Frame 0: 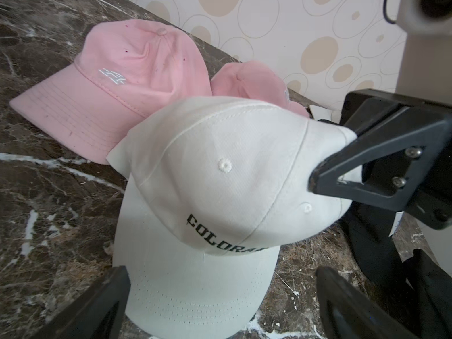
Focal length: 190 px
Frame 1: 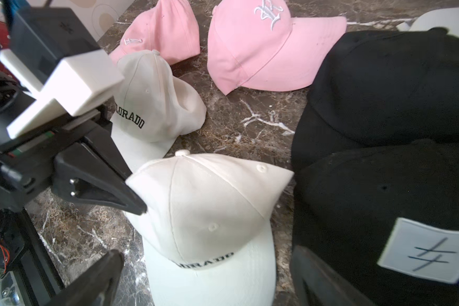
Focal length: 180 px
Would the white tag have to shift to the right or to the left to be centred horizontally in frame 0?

left

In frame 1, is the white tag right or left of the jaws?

right

